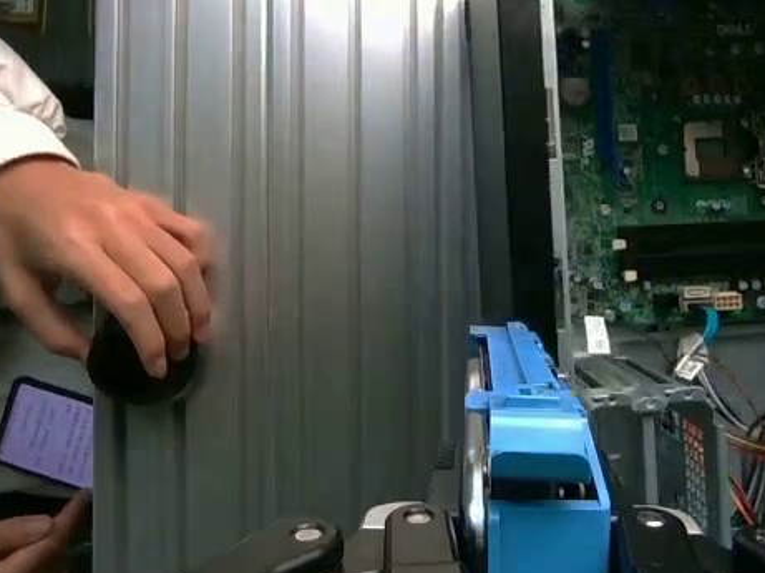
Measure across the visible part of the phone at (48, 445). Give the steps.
Physical size ≈ 7.8 cm
Opposite edges: (38, 477), (66, 390)
Apparent size = sqrt((66 - 38)^2 + (477 - 390)^2) = 91 px
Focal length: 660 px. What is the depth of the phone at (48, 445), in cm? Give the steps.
Distance = focal length * physical size / apparent size = 660 * 7.8 / 91 = 56.6 cm
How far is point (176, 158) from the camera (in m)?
0.451
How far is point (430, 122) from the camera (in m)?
0.458
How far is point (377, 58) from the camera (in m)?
0.458
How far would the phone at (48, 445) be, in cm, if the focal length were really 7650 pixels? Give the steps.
Distance = focal length * physical size / apparent size = 7650 * 7.8 / 91 = 655.7 cm
